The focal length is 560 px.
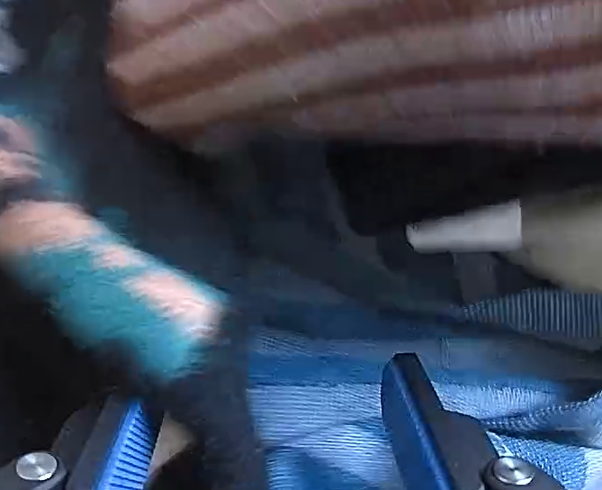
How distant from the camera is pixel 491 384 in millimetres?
173

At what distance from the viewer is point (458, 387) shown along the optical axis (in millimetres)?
172

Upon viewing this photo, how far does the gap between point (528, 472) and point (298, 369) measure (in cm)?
12.8

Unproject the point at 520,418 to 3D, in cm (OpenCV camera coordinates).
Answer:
(7.2, 5.6, 16.4)

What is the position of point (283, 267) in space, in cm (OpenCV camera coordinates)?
(-0.7, 0.9, 21.8)

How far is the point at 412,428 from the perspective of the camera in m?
0.10

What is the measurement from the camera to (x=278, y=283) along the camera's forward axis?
0.22 meters

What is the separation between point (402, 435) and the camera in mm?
102

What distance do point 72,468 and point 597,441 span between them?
16.2 cm

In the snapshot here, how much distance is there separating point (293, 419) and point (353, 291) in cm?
5.5

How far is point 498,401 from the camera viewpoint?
0.554 feet

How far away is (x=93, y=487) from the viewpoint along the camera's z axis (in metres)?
0.07

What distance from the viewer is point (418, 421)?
9.5 cm

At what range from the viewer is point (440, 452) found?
8.6 centimetres

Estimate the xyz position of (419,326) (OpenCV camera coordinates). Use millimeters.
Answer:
(45, 31, 205)
